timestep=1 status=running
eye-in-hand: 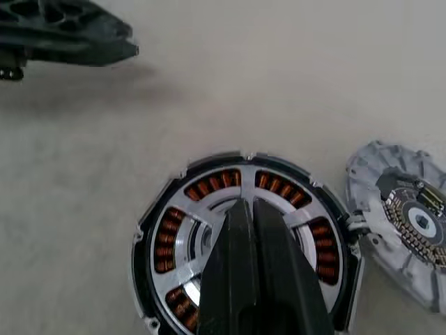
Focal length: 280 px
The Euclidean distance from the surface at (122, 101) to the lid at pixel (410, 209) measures 0.173 meters.
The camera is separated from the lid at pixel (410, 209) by 0.126 meters.
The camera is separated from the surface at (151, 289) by 0.089 meters.
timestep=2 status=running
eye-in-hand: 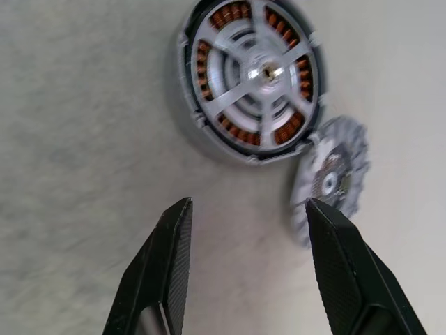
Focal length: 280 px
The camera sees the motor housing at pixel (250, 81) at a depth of 0.150 meters.
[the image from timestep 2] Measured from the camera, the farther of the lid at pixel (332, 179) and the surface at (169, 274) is the lid at pixel (332, 179).
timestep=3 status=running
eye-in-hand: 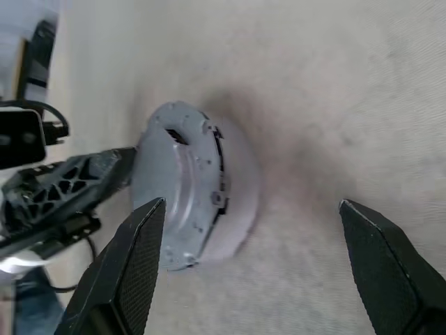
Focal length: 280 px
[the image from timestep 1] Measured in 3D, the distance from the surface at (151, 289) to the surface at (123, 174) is 0.072 meters.
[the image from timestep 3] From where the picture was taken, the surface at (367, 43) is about 0.105 meters away.
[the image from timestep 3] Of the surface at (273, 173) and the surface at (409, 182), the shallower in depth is the surface at (409, 182).
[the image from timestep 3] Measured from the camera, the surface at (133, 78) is 0.248 meters away.
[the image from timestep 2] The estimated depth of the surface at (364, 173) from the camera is 0.229 meters.
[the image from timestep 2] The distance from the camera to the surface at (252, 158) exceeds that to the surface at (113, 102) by 0.023 meters.
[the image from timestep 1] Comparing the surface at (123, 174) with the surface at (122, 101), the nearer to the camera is the surface at (123, 174).
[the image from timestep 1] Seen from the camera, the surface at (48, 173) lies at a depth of 0.145 meters.
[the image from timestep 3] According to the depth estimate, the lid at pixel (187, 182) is 0.124 meters from the camera.
